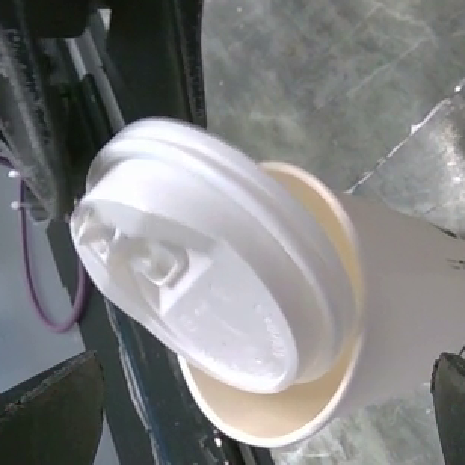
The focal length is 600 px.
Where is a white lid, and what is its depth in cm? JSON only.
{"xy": [194, 242], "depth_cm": 13.8}
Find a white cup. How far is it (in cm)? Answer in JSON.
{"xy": [424, 287], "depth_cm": 18.8}
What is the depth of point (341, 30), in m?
0.304
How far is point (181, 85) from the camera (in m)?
0.167
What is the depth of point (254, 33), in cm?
35.1
